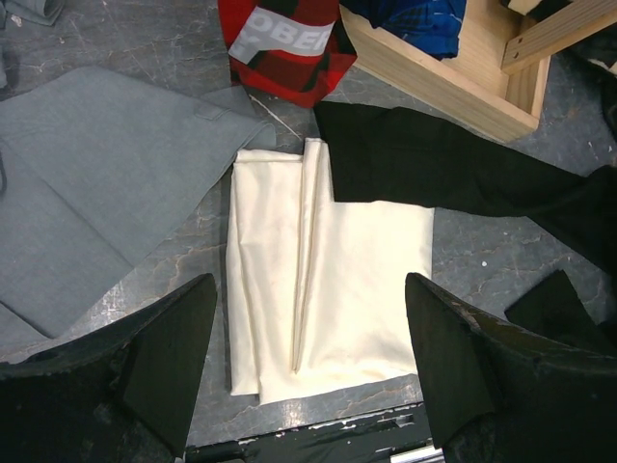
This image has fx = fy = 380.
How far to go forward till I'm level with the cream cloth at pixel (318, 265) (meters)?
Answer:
Along the tool axis, the cream cloth at pixel (318, 265) sits beyond the tool tip by 0.126 m.
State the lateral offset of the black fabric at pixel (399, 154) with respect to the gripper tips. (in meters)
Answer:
The lateral offset of the black fabric at pixel (399, 154) from the gripper fingertips is 0.096 m right.
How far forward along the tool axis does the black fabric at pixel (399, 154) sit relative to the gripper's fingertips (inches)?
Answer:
Moving straight along its axis, the tool tip reaches the level of the black fabric at pixel (399, 154) after 9.5 in.
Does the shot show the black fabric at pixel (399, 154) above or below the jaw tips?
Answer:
The black fabric at pixel (399, 154) appears above the jaw tips in the shot.
